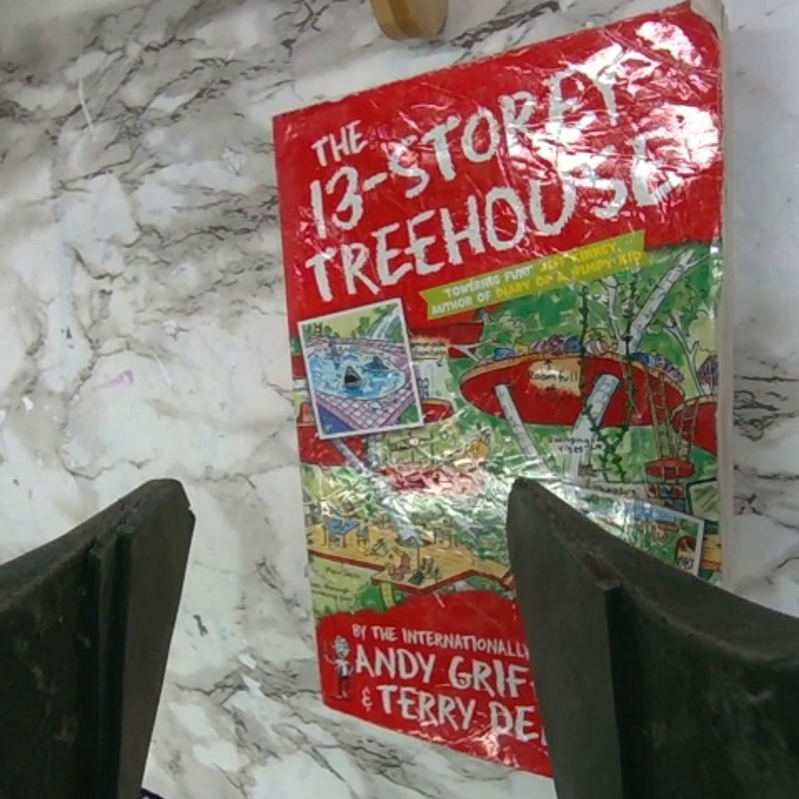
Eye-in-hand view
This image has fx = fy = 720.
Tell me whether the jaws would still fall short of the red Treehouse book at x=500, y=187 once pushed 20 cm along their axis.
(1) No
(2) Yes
(1)
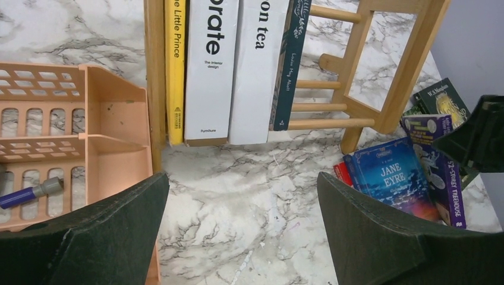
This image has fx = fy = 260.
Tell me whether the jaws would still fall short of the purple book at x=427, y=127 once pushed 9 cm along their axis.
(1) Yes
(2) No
(1)
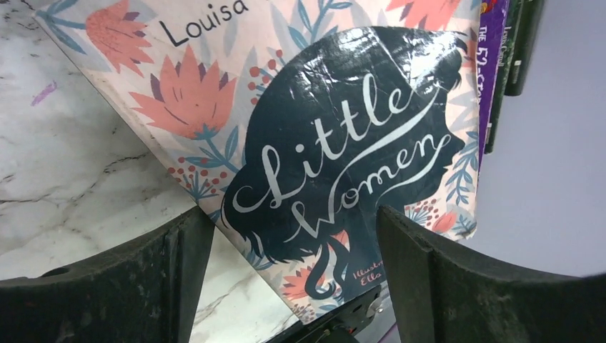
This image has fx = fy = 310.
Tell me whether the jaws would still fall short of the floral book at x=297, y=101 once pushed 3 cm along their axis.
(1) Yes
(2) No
(2)
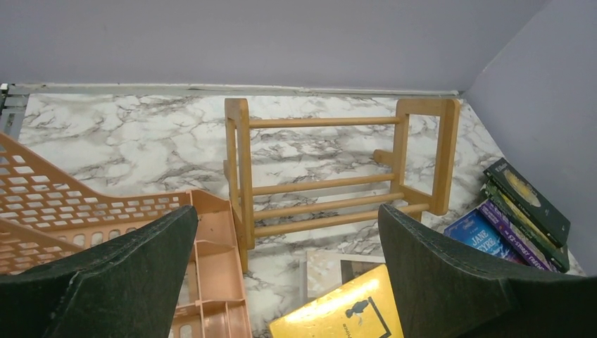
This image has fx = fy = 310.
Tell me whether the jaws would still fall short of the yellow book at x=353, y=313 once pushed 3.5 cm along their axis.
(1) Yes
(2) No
(1)
